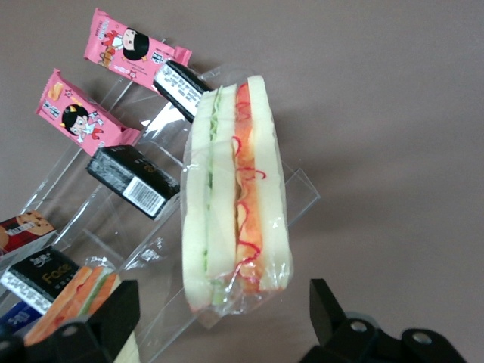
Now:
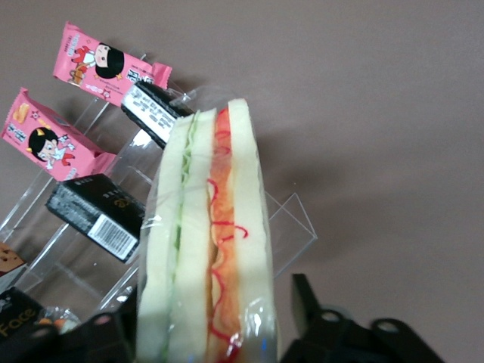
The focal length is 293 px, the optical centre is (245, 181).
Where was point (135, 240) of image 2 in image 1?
[163, 199]
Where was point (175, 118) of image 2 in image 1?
[201, 92]
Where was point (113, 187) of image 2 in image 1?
[142, 156]
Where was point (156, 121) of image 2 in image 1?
[184, 95]
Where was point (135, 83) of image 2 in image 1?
[165, 62]
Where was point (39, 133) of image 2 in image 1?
[72, 109]
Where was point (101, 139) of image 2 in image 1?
[124, 117]
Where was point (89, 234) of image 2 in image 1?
[124, 193]
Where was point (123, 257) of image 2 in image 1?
[153, 214]
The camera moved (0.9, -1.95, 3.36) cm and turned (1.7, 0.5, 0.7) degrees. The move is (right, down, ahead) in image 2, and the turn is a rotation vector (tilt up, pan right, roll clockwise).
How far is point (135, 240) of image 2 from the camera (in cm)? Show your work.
Same point in image 1: (163, 199)
Lens distortion: small
Without the rotation = (163, 199) rotated by (-1.7, -0.5, -0.7) degrees = (160, 209)
Disparity in y = 209 - 240 = -31 px
Pixels from centre = 209 - 181 = 28 px
Depth = (focal length · move down - pixels from centre · move ahead) / disparity = (293 · (-1.95) - 28 · 3.36) / (-31) = (-571.35 - 94.08) / (-31) = -665.43 / (-31) = 21.5 cm
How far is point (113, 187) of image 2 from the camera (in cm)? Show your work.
Same point in image 1: (142, 156)
Lens distortion: small
Without the rotation = (142, 156) rotated by (-1.7, -0.5, -0.7) degrees = (139, 166)
Disparity in x = 139 - 113 = 26 px
Pixels from centre = 139 - 245 = -106 px
Depth = (focal length · move right - pixels from centre · move ahead) / disparity = (293 · 0.9 - (-106) · 3.36) / 26 = (263.7 - (-356.16)) / 26 = 619.86 / 26 = 23.8 cm
